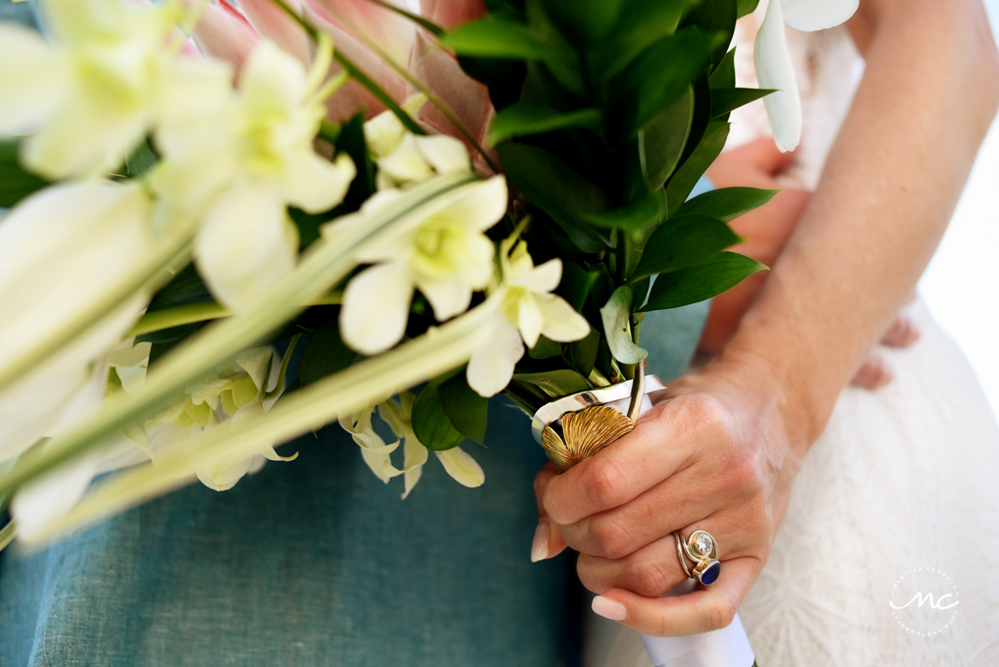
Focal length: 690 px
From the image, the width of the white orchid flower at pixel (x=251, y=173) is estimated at 70 millimetres.
